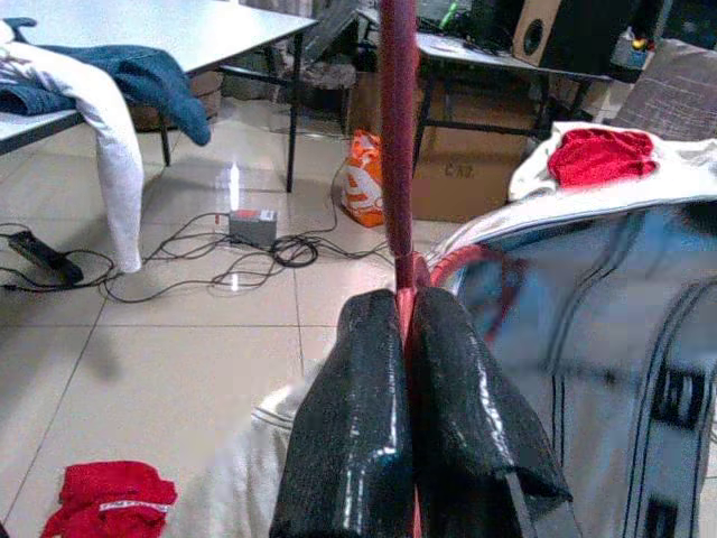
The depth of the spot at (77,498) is 0.81 meters.
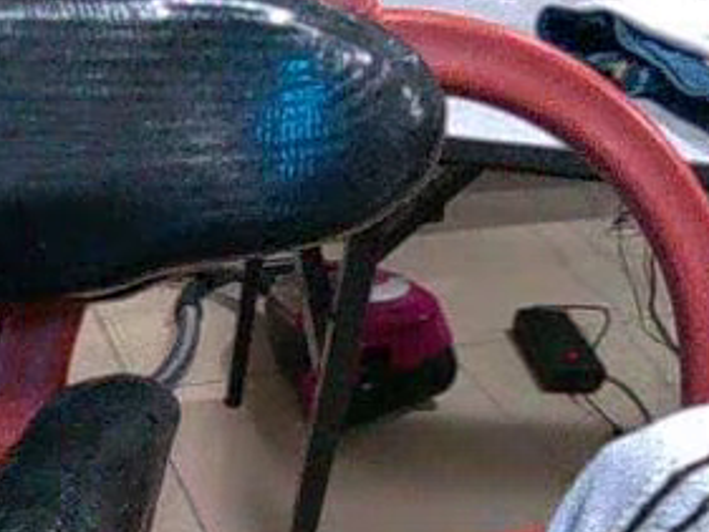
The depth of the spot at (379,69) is 0.11 meters.
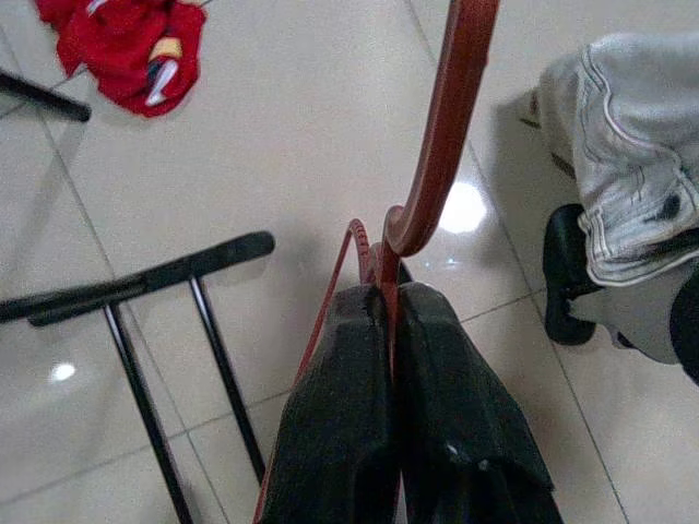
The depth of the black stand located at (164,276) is 0.65 meters.
